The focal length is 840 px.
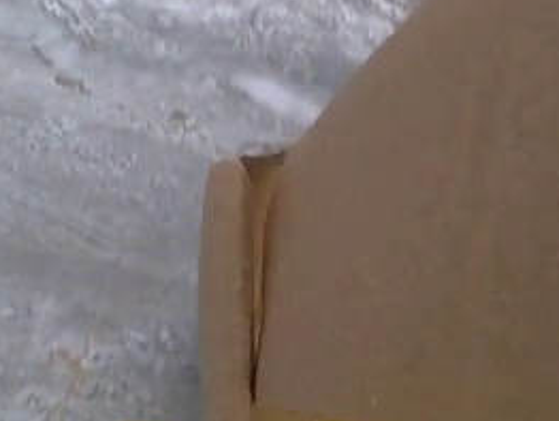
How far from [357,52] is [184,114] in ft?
0.226

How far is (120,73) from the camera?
249 mm

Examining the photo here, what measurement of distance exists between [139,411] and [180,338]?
2.0 centimetres

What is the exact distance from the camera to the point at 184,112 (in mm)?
244

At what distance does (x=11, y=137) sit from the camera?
22.3 centimetres

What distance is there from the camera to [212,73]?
10.13 inches

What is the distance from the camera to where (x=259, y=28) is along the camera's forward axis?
10.91 inches

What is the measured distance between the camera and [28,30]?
0.829ft

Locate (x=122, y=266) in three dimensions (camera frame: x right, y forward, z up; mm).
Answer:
(-38, 204, -13)

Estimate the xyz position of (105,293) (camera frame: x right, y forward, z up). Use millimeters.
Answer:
(-41, 198, -20)

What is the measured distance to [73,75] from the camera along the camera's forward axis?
0.244 m

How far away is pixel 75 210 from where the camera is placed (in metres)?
0.212

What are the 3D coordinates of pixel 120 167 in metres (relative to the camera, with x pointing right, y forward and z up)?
(-0.043, 0.225, 0.012)

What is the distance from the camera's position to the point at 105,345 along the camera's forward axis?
7.47 inches
